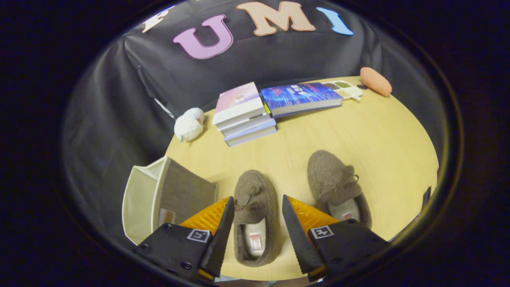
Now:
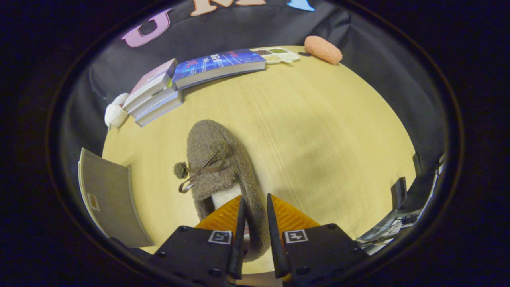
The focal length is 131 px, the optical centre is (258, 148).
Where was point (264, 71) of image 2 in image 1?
[341, 107]
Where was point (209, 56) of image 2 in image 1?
[290, 87]
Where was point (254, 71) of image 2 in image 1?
[334, 107]
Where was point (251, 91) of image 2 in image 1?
[339, 127]
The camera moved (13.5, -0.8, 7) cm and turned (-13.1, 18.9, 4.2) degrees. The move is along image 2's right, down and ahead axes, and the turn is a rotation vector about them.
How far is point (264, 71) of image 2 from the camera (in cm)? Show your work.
In image 1: (341, 107)
Lens distortion: too large to triangulate
Depth ~ 33.0 cm
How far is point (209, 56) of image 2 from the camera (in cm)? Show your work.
In image 1: (290, 87)
Lens distortion: too large to triangulate
Depth ~ 32.7 cm
